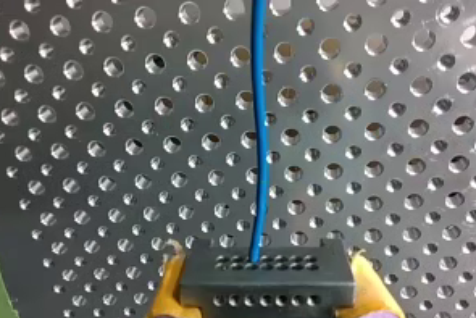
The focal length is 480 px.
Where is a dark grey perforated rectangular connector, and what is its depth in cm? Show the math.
Position in the image: (288, 288)
Opposite edges: (181, 282), (352, 280)
Size in pixels = √((352 − 181)² + (282 − 280)²) = 171 px
Actual size ≈ 3.9 cm
Depth = focal length × actual size / size in pixels = 480 × 3.9 / 171 = 10.9 cm
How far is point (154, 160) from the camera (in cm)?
25.3
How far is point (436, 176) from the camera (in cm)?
24.3
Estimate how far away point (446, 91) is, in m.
0.221
